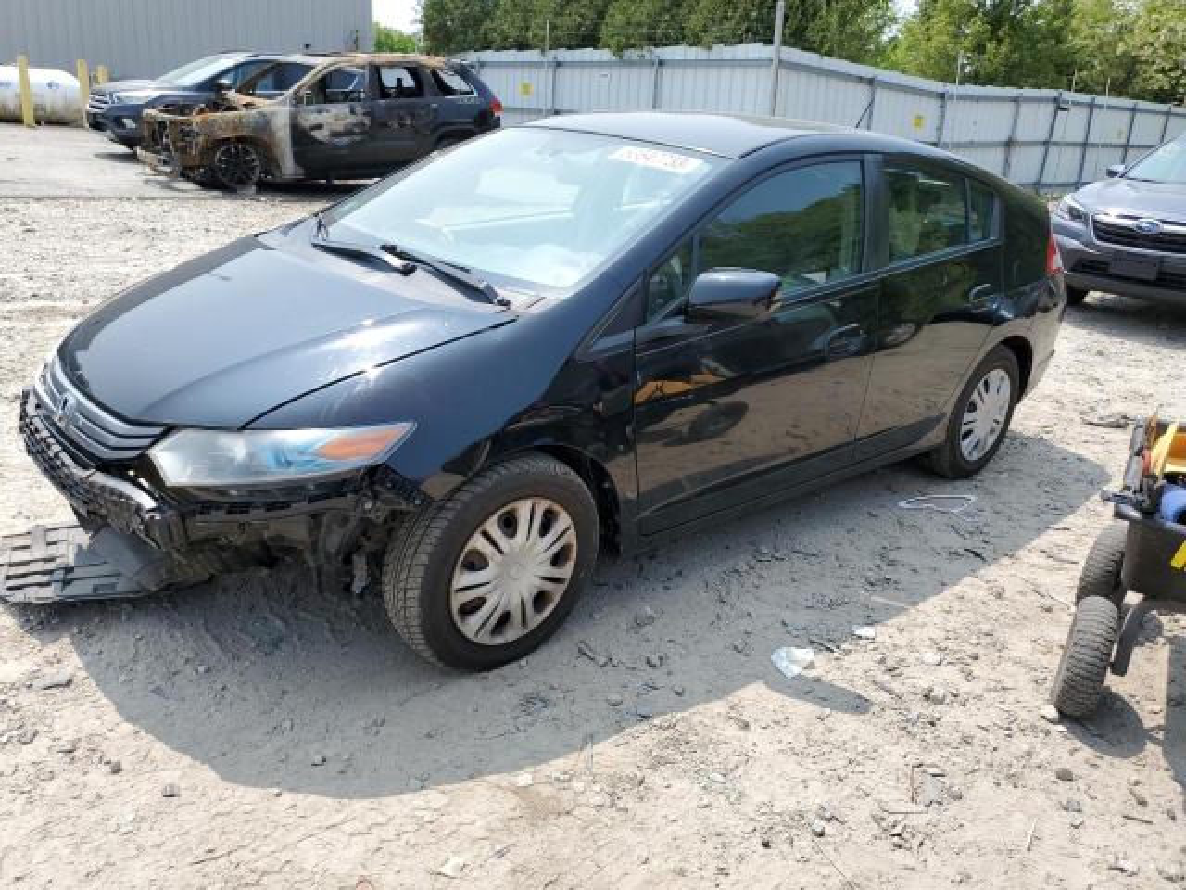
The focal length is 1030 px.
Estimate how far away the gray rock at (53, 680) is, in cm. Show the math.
Edges: (32, 684), (73, 676)
Actual span ≈ 12.4 cm
Span in pixels = √((73 - 32)² + (684 - 676)²) = 42 px
Depth = focal length · actual span / span in pixels = 1030 · 12.4 / 42 = 304.1 cm
